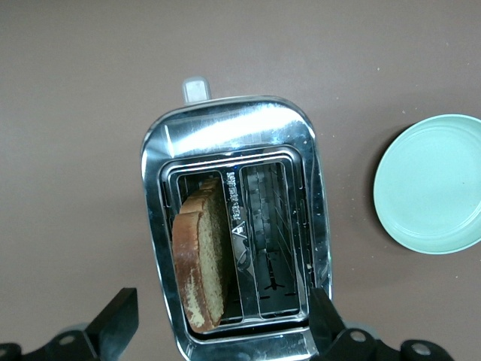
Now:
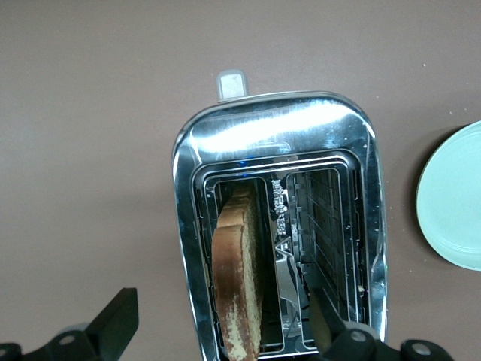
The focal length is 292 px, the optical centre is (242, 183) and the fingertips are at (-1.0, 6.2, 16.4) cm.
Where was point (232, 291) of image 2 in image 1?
[189, 266]
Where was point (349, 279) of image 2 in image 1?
[298, 258]
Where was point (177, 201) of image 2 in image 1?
[146, 193]
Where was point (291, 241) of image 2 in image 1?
[251, 227]
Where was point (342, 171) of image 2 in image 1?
[287, 164]
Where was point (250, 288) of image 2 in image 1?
[210, 266]
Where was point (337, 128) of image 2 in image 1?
[281, 127]
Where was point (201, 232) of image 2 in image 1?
[167, 219]
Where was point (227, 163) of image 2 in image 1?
[188, 159]
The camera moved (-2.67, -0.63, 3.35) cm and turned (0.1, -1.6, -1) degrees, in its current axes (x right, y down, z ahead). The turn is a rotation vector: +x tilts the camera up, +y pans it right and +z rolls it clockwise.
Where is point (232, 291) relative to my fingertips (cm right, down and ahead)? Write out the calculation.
Same point in image 1: (189, 266)
Lens distortion: small
With the camera's turn undone = (189, 266) rotated by (-0.1, 1.6, 1) degrees = (196, 265)
Parallax in x = 196 − 232 = -36 px
Pixels from centre = 196 − 242 = -46 px
Depth = (focal length × move right − pixels from centre × move ahead) ÷ parallax = (292 × (-2.67) − (-46) × 3.35) ÷ (-36) = (-779.64 − (-154.1)) ÷ (-36) = -625.54 ÷ (-36) = 17.4 cm
Right of the camera = (x − centre x) × depth ÷ focal length = (232 − 242) × 17.4 ÷ 292 = -0.6 cm
Down from the camera = (y − centre y) × depth ÷ focal length = (291 − 183) × 17.4 ÷ 292 = 6.4 cm
Offset = (right, down, depth) − fingertips = (-0.6, 6.4, 17.4) − (-1.0, 6.2, 16.4) = (0.4, 0.2, 1.0) cm
Between the fingers? maybe
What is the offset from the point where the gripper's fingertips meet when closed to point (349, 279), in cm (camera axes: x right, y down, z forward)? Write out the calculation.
Same point in image 1: (298, 258)
Lens distortion: small
With the camera's turn undone = (298, 258) rotated by (-0.1, 1.6, 1) degrees = (305, 260)
Parallax in x = 305 − 349 = -44 px
Pixels from centre = 305 − 242 = 63 px
Depth = (focal length × move right − pixels from centre × move ahead) ÷ parallax = (292 × (-2.67) − 63 × 3.35) ÷ (-44) = (-779.64 − 211.05) ÷ (-44) = -990.69 ÷ (-44) = 22.5 cm
Right of the camera = (x − centre x) × depth ÷ focal length = (349 − 242) × 22.5 ÷ 292 = 8.2 cm
Down from the camera = (y − centre y) × depth ÷ focal length = (279 − 183) × 22.5 ÷ 292 = 7.4 cm
Offset = (right, down, depth) − fingertips = (8.2, 7.4, 22.5) − (-1.0, 6.2, 16.4) = (9.2, 1.2, 6.1) cm
Between the fingers? no
